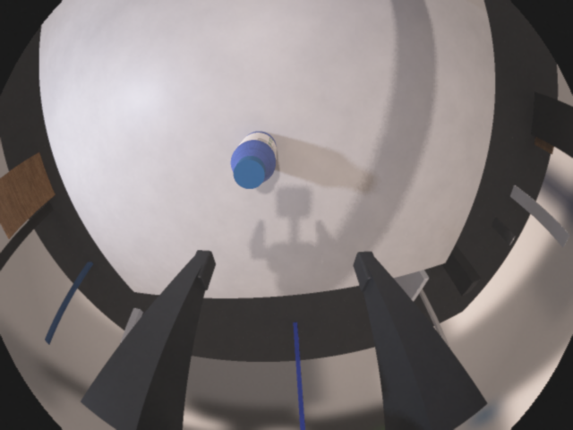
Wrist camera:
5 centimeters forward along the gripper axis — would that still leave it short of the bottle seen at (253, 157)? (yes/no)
yes
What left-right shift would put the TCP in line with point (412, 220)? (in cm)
26.7 right
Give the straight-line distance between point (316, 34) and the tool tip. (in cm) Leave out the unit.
27.1
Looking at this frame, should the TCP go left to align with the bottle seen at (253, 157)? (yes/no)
yes
